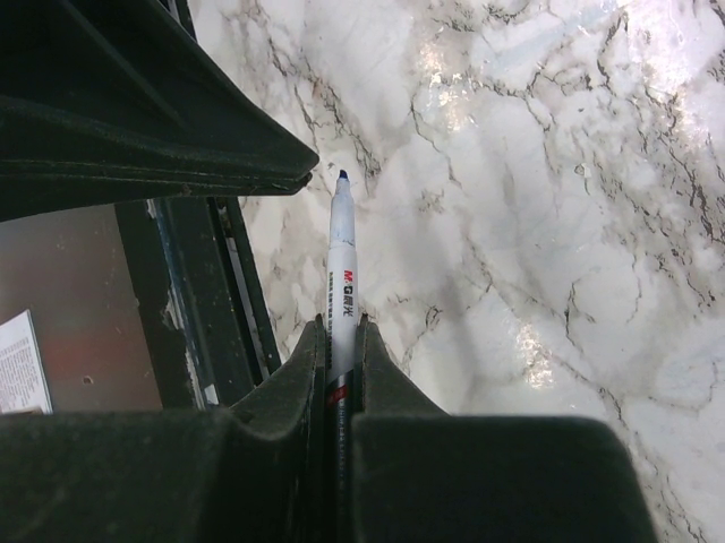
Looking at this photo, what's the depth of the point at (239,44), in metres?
0.307m
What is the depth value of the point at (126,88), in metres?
0.117m
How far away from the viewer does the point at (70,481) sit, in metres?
0.030m
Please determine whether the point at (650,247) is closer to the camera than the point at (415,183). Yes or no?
yes
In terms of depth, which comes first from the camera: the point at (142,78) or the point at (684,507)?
the point at (142,78)
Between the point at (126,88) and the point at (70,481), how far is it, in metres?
0.116m
